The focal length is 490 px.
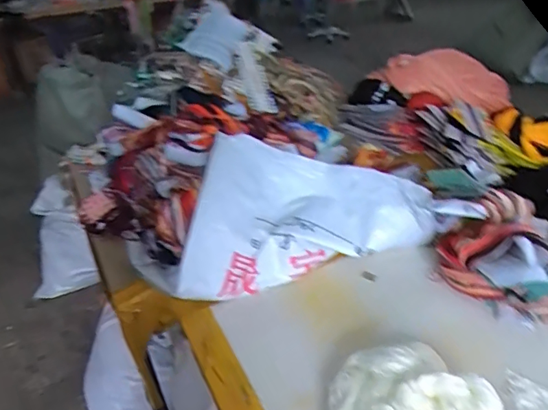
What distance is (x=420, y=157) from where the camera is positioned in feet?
4.47

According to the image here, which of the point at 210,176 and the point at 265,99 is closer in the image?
the point at 210,176

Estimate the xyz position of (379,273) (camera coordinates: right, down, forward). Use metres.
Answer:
(0.209, 0.137, 0.978)

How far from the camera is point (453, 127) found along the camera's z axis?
1.21 meters

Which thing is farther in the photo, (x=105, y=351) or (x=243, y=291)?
(x=105, y=351)

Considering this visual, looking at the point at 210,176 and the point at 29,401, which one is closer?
the point at 210,176

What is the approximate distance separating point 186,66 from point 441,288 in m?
1.37

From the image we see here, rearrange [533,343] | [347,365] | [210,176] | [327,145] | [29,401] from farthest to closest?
[29,401] > [327,145] > [210,176] > [533,343] > [347,365]

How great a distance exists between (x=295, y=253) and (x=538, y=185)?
613 mm

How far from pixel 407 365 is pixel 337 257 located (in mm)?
339

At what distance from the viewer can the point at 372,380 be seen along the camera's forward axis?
0.67m

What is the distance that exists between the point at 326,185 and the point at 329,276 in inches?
7.54

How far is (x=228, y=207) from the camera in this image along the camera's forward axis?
962 mm

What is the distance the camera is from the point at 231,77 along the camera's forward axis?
55.86 inches

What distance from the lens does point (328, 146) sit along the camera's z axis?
1374 millimetres

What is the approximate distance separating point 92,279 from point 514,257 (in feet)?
5.10

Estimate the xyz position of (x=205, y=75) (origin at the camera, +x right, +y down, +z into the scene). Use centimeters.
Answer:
(-20.8, -39.0, 148.7)

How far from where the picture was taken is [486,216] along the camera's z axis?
91.0cm

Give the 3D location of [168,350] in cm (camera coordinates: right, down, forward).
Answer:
(-26.9, 37.2, 126.0)

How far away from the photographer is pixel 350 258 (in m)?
0.99

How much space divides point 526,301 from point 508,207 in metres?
0.20

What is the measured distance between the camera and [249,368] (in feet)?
3.34

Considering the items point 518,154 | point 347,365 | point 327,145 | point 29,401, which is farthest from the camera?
point 29,401
